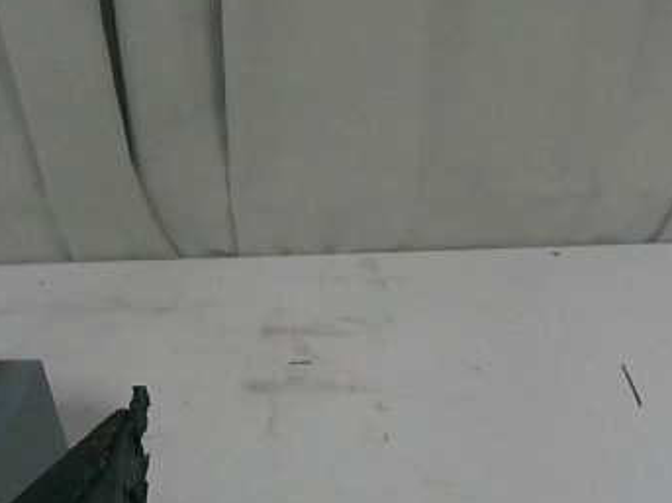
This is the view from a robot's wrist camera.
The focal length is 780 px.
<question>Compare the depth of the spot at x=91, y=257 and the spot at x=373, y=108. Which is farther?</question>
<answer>The spot at x=91, y=257</answer>
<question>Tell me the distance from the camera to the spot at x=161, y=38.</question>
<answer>~0.493 metres</answer>
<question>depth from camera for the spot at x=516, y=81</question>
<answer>~0.523 metres</answer>
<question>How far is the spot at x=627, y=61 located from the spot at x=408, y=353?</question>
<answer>~0.245 metres</answer>
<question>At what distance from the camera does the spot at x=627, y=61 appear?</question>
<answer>~0.515 metres</answer>
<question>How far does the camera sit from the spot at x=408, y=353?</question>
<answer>~0.517 metres</answer>
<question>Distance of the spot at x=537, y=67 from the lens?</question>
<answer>~0.517 metres</answer>
